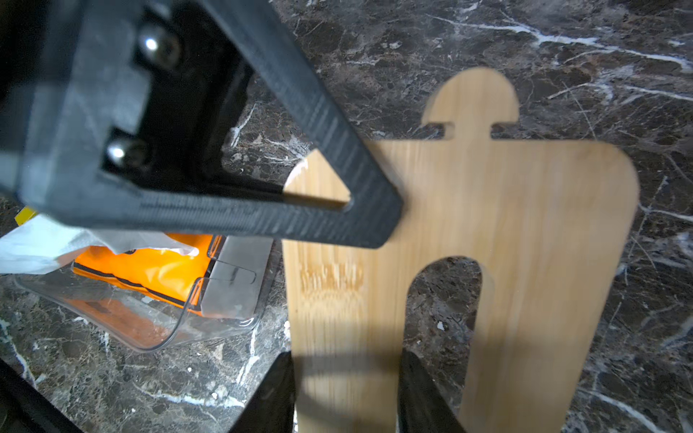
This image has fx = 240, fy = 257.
Could you work out the distance between point (354, 98) and point (433, 344), in centimeters? Reply in plain English.
Close to 28.2 cm.
What's the depth of point (189, 303) in this frame, in centimeters? Reply in plain English.
Somewhere near 18.8 cm.
What distance separates point (433, 344) from the camera, in centimeters? Reply in plain English.
Estimated at 21.6 cm.
Give me the depth of point (153, 270). Measure in centimeters. Reply in plain English.
It's 20.0 cm away.
Say the depth of point (330, 262). Measure in centimeters. Reply in plain English.
It's about 7.6 cm away.
closest to cam between point (571, 328) and point (354, 98)? Reply in plain English.
Point (571, 328) sits closer.
